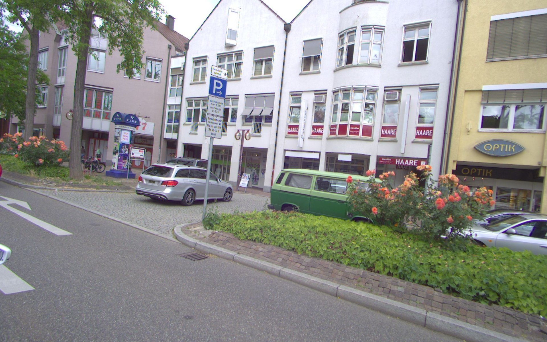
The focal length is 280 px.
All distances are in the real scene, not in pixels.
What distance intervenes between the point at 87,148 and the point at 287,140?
23174 millimetres

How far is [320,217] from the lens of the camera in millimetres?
7551

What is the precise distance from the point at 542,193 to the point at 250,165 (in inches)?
727

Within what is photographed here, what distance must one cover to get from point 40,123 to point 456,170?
3611cm

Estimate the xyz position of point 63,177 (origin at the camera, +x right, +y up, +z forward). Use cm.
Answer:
(-992, 5, 1322)

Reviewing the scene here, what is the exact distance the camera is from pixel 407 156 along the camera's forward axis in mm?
15608

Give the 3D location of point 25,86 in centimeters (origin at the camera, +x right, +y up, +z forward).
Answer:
(-1642, 584, 1850)

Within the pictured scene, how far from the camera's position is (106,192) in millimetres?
11305

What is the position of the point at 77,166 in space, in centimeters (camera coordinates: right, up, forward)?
(-873, 52, 1246)

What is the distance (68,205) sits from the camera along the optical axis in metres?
8.11

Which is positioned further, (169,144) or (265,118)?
(169,144)

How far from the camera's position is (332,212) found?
8.94 m

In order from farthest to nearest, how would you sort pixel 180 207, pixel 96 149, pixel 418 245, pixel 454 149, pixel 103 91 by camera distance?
1. pixel 96 149
2. pixel 103 91
3. pixel 454 149
4. pixel 180 207
5. pixel 418 245

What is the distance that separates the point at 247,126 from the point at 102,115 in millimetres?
15701

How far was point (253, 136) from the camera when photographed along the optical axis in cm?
2094

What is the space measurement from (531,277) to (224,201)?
11.2m

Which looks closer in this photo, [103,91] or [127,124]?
[127,124]

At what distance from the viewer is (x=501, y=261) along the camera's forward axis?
14.4 feet

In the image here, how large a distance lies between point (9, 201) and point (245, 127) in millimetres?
15378

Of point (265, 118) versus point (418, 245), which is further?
point (265, 118)

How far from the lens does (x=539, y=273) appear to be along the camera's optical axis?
4013mm

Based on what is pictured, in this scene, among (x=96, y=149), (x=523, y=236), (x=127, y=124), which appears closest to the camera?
(x=523, y=236)

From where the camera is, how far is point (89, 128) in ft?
88.0
